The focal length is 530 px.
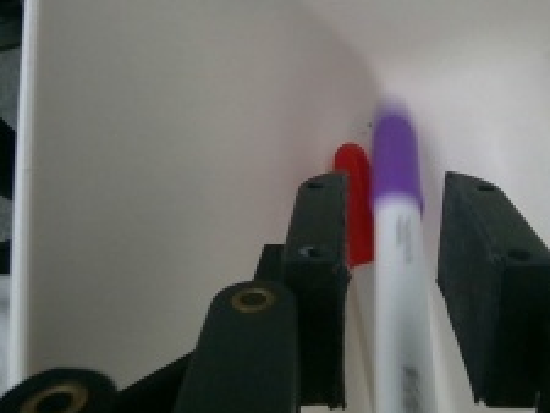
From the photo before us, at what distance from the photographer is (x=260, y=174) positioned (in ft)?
0.478

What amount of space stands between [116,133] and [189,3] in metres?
0.045

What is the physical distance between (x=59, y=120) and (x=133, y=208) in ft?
0.065

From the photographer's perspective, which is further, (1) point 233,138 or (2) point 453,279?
(1) point 233,138

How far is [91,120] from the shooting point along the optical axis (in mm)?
88

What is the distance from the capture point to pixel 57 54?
0.083 m

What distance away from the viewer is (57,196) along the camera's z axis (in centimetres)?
7.8

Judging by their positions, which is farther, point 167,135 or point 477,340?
point 167,135

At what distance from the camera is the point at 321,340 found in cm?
7.6

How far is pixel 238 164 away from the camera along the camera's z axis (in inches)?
5.32

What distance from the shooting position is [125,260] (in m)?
0.090

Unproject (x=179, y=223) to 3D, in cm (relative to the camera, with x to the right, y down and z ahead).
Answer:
(-1.8, 0.3, 10.6)

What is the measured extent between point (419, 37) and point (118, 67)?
128 millimetres

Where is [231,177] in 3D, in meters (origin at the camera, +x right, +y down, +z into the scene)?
(-0.010, -0.007, 0.131)

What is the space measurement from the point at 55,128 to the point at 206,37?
0.193 ft

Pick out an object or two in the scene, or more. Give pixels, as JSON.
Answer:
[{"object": "red-capped marker", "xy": [355, 204]}, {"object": "purple-capped white marker", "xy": [392, 250]}]

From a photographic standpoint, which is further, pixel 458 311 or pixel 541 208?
pixel 541 208

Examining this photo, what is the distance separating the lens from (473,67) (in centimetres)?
19.6
